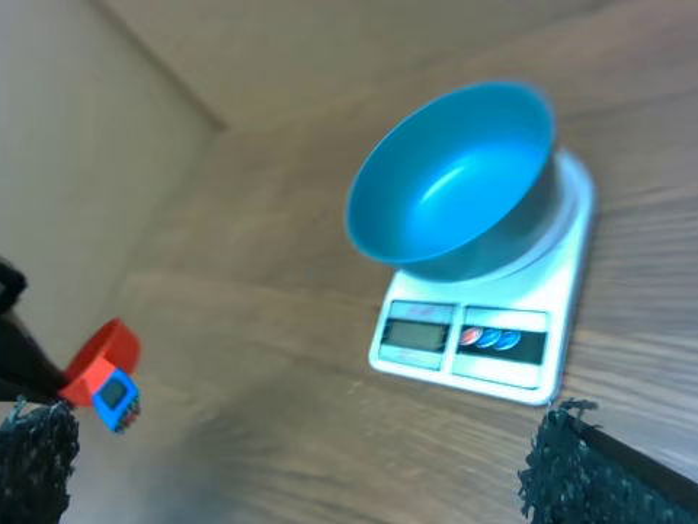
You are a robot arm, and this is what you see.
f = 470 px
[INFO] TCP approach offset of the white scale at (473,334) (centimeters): 22.9
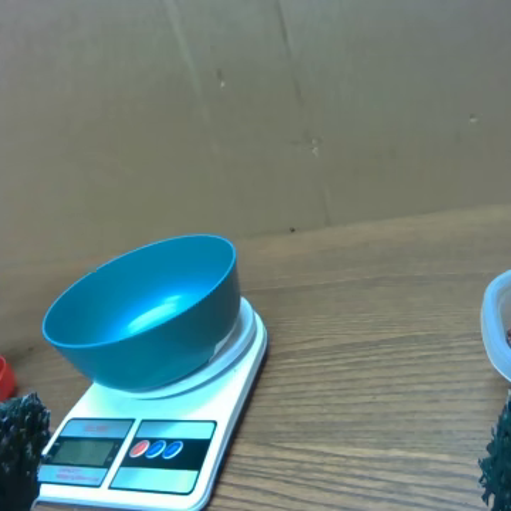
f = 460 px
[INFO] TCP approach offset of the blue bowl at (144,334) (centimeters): 19.0
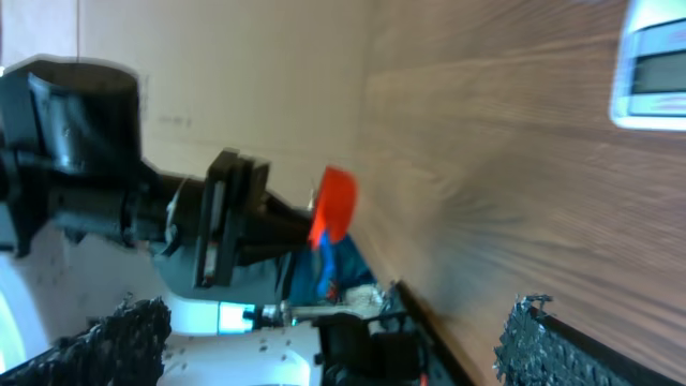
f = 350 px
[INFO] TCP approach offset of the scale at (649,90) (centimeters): 15.7
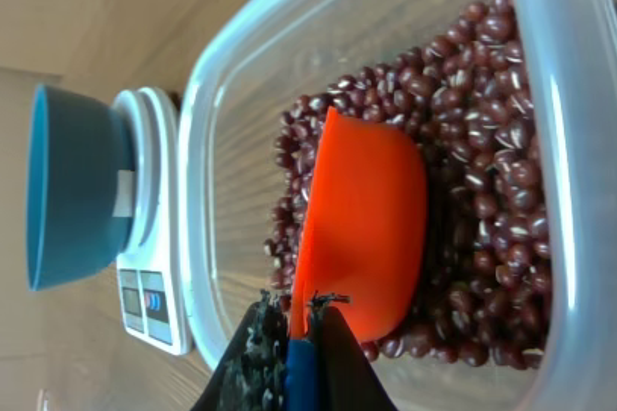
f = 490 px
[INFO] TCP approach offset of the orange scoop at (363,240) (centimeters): 2.6
